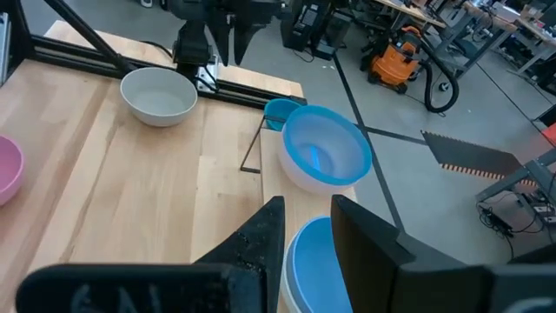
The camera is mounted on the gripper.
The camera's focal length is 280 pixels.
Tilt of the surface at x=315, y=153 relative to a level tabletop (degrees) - 4°
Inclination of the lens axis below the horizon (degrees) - 45°
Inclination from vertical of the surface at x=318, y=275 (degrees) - 86°
